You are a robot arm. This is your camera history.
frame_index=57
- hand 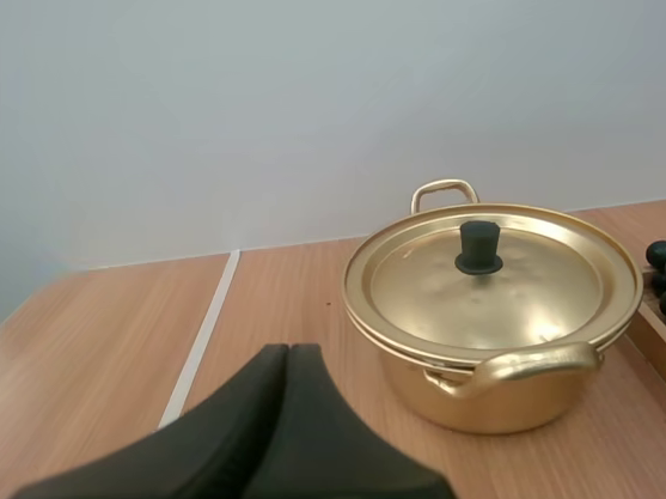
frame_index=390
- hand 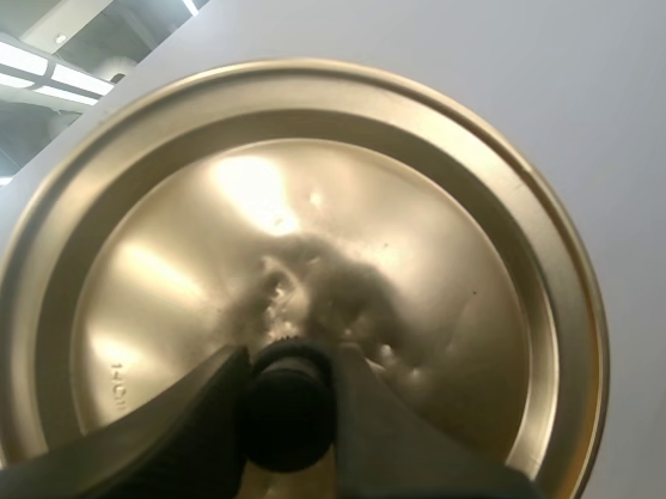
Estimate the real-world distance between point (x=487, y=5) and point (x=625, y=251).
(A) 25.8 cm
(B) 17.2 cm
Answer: A
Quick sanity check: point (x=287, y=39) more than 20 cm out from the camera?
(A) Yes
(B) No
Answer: A
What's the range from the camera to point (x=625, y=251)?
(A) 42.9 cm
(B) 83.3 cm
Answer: A
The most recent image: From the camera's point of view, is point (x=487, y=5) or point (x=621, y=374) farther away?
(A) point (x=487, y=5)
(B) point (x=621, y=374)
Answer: B
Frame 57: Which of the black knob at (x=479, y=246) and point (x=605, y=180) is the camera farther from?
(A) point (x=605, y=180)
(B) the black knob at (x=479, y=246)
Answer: A
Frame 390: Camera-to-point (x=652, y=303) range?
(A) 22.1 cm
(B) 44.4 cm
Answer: B
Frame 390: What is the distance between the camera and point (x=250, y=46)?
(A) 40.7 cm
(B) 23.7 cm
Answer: A
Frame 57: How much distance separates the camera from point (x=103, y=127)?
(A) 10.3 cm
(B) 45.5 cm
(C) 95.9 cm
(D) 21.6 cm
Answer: B
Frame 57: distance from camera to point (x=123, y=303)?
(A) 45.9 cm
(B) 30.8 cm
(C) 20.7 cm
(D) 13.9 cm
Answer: A
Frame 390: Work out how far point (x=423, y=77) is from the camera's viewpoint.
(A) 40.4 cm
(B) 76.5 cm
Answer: A
